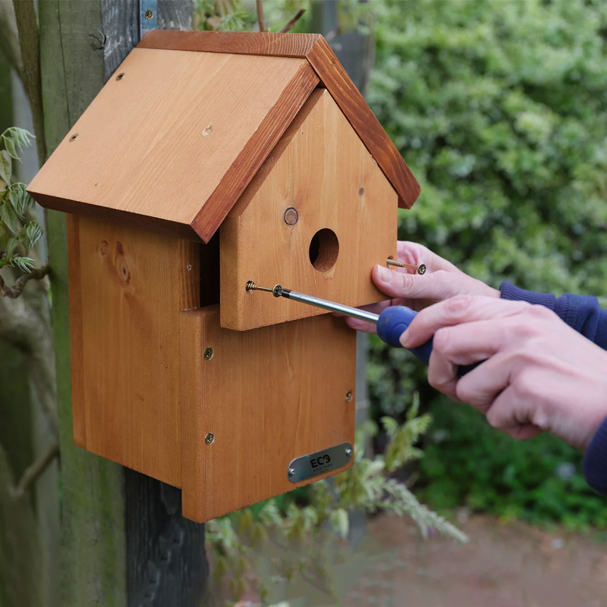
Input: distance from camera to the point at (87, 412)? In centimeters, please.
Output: 83.6 centimeters.
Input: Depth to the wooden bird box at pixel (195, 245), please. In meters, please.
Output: 0.753 meters.
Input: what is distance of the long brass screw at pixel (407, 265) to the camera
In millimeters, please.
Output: 818 millimeters.
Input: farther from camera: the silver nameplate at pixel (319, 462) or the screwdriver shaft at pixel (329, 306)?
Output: The silver nameplate.
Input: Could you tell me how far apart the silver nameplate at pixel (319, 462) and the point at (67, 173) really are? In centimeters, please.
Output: 25.9 centimeters.
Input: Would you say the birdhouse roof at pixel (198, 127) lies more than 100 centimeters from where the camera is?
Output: Nope.
